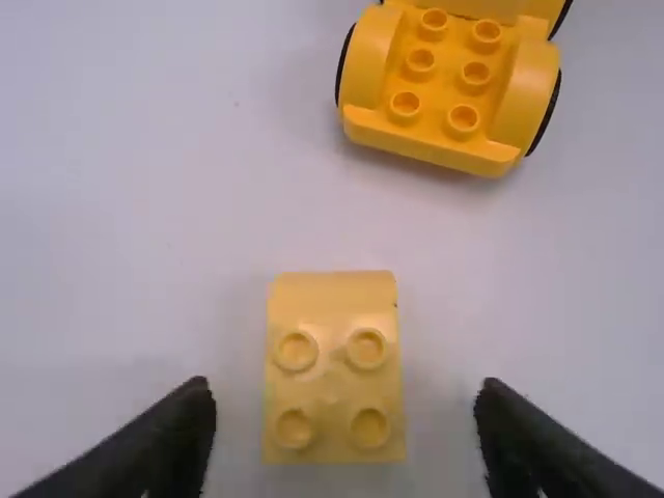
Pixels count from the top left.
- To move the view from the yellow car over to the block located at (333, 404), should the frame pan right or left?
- Left
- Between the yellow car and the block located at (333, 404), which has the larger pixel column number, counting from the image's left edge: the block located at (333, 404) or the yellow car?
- The yellow car
